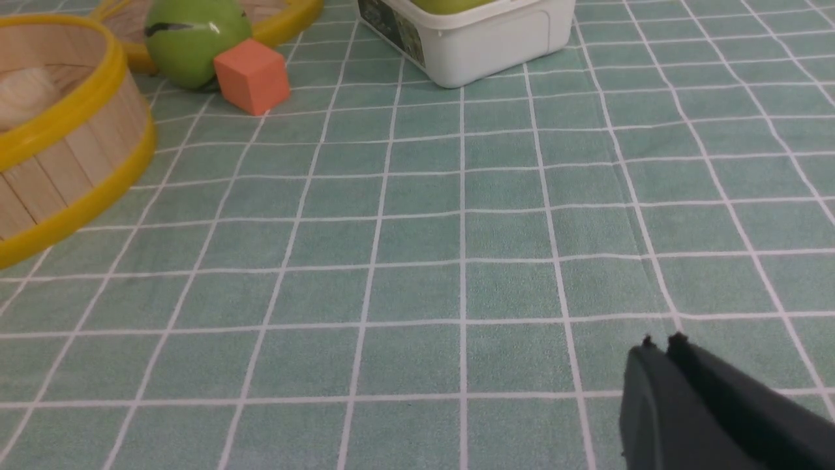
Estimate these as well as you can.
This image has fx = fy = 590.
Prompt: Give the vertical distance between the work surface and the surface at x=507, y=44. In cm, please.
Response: Approximately 2.3 centimetres.

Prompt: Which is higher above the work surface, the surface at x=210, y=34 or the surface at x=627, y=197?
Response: The surface at x=210, y=34.

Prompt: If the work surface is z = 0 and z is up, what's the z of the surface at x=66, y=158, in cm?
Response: Approximately 4.0 centimetres.

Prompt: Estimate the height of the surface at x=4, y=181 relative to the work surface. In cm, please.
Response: Approximately 4.7 centimetres.

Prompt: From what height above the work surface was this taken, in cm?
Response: Approximately 21.7 centimetres.

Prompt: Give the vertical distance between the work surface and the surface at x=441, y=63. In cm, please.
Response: Approximately 2.1 centimetres.

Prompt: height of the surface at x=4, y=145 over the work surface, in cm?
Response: Approximately 6.3 centimetres.

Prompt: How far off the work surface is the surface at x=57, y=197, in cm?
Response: Approximately 2.3 centimetres.

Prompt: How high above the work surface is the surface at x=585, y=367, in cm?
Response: Approximately 0.0 centimetres.

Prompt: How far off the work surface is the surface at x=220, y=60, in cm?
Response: Approximately 3.6 centimetres.

